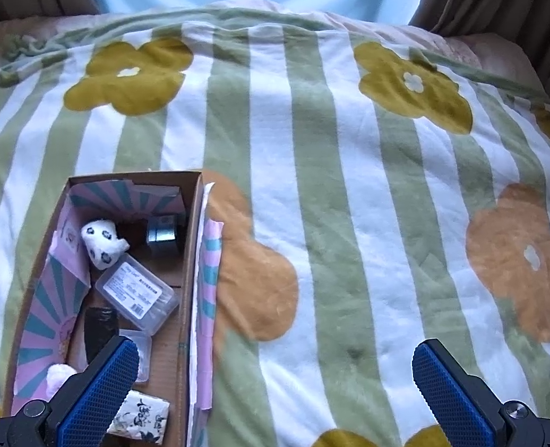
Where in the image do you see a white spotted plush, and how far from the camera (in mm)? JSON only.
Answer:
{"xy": [102, 241], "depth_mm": 358}

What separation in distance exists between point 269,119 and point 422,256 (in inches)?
12.37

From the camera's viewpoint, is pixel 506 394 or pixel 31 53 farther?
pixel 31 53

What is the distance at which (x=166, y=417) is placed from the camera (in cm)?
29.7

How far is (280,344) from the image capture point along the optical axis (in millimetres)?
357

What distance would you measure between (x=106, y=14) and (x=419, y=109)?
0.91 metres

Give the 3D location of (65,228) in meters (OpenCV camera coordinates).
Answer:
(-0.257, 0.000, 0.345)

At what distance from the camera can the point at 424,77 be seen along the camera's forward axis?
62.0 cm

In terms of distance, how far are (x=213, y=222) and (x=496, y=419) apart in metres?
0.40

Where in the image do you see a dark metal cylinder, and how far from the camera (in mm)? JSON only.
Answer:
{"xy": [163, 236], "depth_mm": 405}

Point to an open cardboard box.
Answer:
(187, 326)

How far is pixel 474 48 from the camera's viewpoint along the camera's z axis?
2.406ft

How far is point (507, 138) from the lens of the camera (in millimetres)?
517

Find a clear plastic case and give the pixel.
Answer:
(136, 294)

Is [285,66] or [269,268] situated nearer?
[269,268]

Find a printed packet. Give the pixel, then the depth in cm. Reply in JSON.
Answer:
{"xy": [144, 417], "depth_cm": 28.0}

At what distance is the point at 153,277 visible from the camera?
37.7cm

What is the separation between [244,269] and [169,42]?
0.52 meters

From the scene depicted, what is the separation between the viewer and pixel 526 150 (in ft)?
1.67

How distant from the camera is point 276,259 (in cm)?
41.7

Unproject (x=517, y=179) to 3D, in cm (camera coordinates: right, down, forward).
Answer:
(45.5, -9.6, 49.3)

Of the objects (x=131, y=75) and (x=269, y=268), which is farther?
(x=131, y=75)
